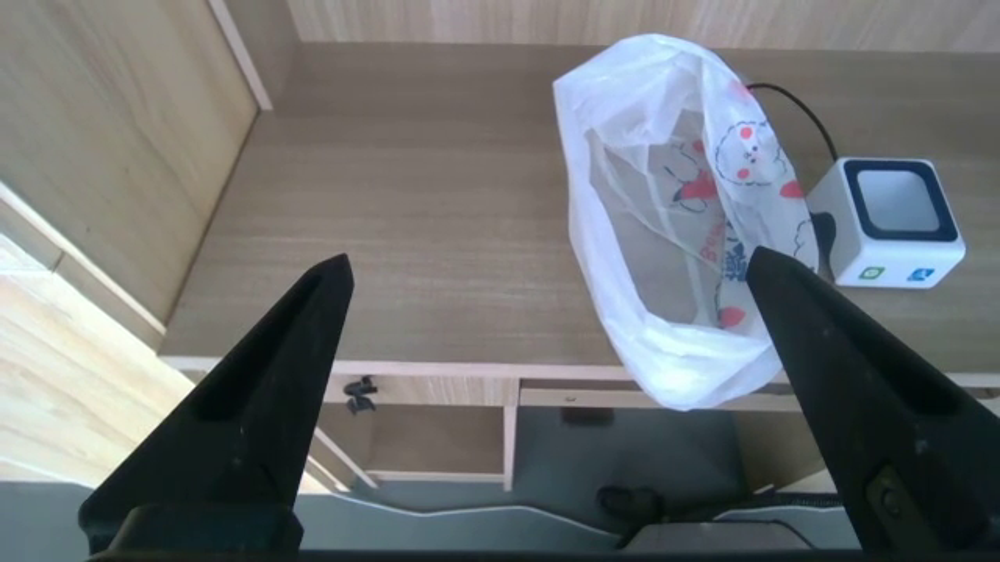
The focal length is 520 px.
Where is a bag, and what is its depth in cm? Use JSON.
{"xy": [672, 234], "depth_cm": 52.7}
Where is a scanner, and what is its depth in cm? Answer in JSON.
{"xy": [892, 219], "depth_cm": 47.0}
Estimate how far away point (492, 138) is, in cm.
60.9
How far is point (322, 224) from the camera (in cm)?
53.5
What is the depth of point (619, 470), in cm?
110.8
